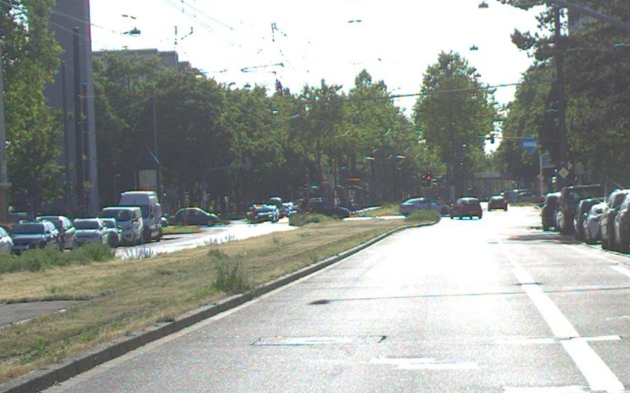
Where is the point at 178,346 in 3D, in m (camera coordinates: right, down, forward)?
(-1.43, 1.57, 25.47)

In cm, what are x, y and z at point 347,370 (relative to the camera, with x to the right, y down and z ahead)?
(29, 153, 2124)

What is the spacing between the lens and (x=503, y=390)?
18.9 meters

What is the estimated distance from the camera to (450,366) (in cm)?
2169

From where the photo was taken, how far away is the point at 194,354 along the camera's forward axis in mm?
23928

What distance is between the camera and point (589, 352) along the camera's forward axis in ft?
77.6

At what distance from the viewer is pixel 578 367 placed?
843 inches

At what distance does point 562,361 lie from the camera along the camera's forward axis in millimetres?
22402

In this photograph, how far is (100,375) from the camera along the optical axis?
20.9 m

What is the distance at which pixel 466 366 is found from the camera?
21.6m

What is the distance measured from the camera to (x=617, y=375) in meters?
20.4
